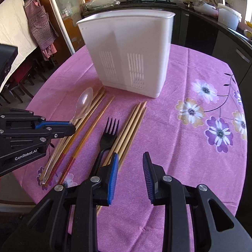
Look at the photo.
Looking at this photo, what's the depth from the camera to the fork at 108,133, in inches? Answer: 7.9
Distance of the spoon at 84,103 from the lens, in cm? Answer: 16.2
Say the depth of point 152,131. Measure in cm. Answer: 19.6
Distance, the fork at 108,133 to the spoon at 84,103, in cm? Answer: 6.7
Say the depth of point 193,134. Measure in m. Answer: 0.183
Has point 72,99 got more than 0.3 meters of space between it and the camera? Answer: no
